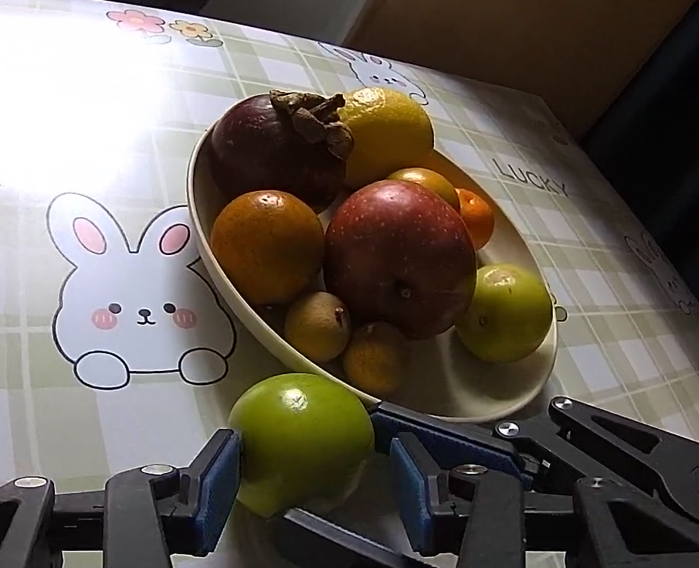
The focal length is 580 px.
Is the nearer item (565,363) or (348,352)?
(348,352)

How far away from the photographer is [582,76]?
2.096ft

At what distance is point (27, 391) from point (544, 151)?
1.620ft

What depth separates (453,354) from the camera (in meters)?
0.268

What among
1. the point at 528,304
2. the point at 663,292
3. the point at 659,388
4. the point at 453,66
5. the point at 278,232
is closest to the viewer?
the point at 278,232

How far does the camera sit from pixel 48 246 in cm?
20.2

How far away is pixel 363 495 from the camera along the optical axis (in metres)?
0.202

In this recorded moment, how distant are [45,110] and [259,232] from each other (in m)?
0.140

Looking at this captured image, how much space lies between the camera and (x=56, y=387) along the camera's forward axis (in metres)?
0.170

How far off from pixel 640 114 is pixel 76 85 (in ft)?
2.052

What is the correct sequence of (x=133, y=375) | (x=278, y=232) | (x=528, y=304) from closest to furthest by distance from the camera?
(x=133, y=375) → (x=278, y=232) → (x=528, y=304)

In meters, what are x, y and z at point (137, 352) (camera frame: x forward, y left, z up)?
(0.194, 0.075, -0.024)

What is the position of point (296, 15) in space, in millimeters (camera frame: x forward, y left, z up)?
(1277, 120, 641)

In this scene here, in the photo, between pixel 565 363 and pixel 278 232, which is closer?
pixel 278 232

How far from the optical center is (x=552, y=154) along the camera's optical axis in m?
0.535

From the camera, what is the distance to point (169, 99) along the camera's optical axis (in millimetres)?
300

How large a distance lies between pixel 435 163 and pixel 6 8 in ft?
0.943

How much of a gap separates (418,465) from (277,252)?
10.8cm

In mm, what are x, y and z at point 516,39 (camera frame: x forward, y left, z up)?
(616, -197, 285)

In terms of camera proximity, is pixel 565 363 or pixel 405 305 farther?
pixel 565 363

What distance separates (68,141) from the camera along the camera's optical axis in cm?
24.2

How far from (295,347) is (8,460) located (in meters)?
0.108

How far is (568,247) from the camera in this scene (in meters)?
0.416
